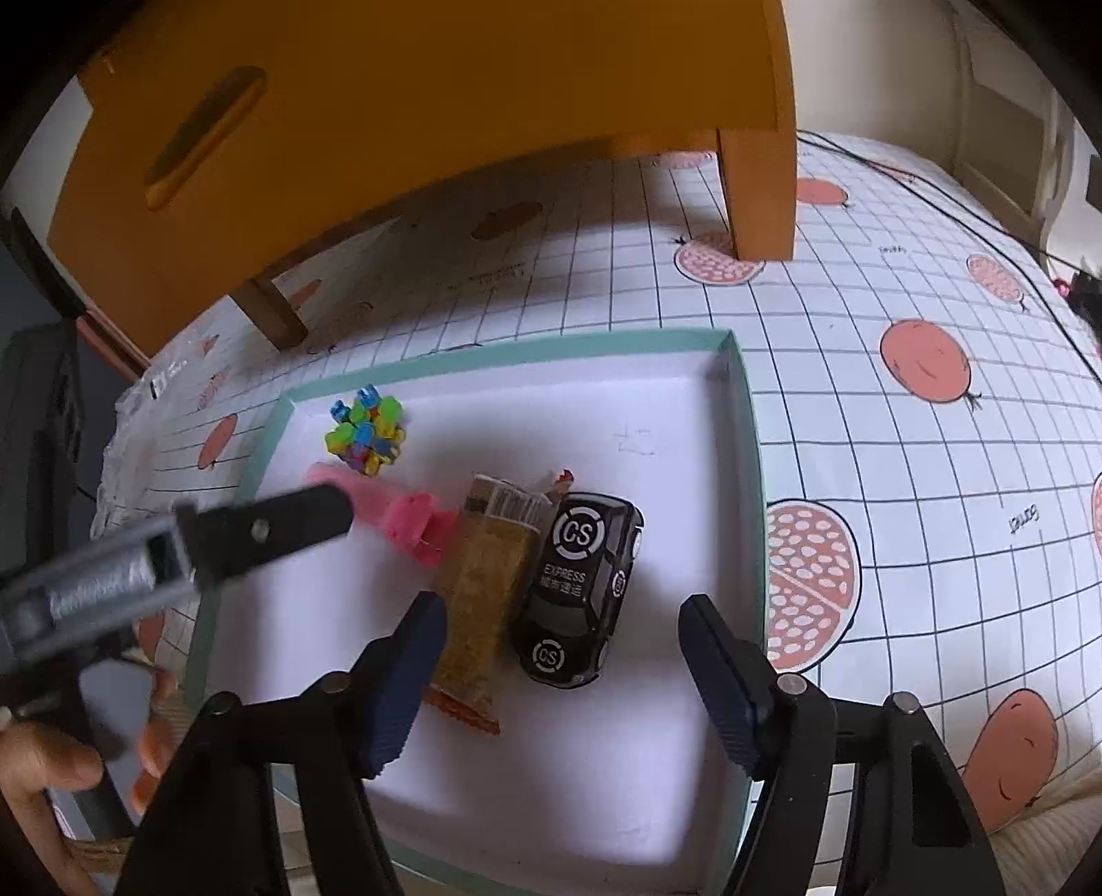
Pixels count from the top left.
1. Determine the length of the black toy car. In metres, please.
roughly 0.072 m
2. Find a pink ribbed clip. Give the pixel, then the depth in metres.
(417, 524), 0.168 m
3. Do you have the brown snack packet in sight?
yes
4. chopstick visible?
no
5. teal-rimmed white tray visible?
yes
